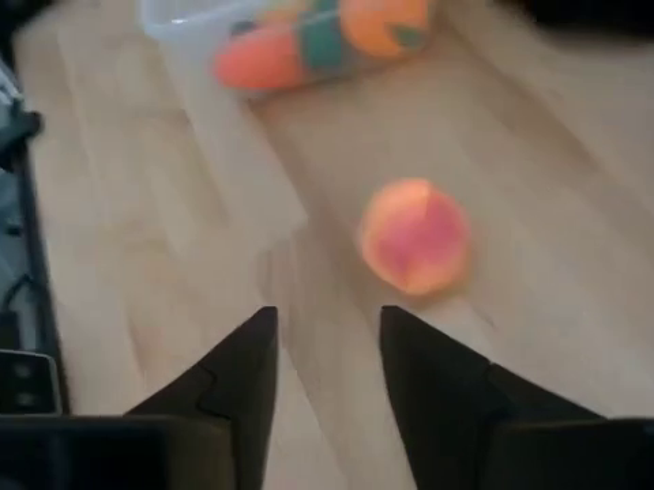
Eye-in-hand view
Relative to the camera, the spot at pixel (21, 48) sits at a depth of 44.4 centimetres.
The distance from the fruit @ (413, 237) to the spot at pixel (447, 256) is 1.9 centimetres.
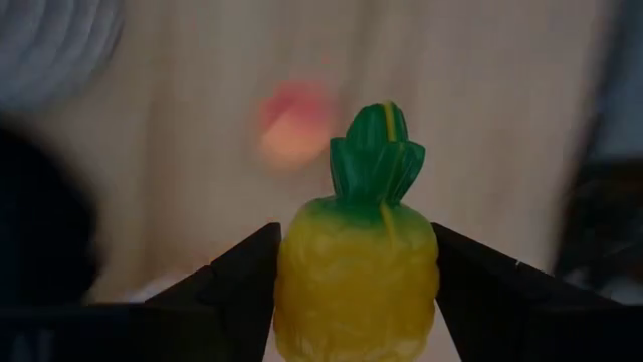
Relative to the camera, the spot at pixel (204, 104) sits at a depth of 22.2 centimetres.
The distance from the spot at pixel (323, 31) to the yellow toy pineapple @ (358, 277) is 19.7 centimetres.
